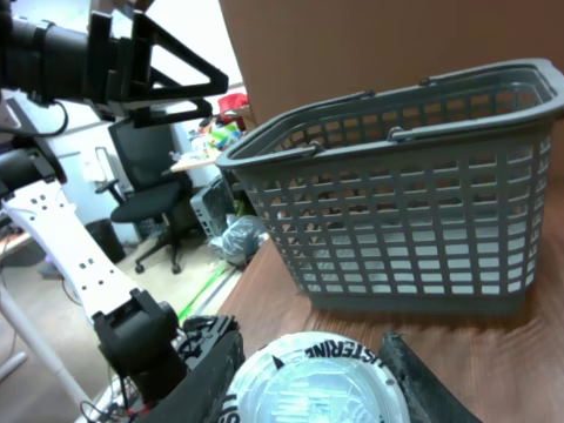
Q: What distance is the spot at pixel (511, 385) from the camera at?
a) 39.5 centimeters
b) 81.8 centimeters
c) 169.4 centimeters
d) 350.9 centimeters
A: a)
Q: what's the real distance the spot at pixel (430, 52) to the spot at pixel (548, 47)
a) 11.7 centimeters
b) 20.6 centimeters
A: b)
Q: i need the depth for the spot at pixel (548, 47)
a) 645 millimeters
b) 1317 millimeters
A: a)
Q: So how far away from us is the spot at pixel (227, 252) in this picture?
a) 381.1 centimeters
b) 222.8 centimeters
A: b)
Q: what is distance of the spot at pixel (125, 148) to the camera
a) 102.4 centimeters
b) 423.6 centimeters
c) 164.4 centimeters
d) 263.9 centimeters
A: d)
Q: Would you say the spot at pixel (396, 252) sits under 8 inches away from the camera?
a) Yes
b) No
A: b)
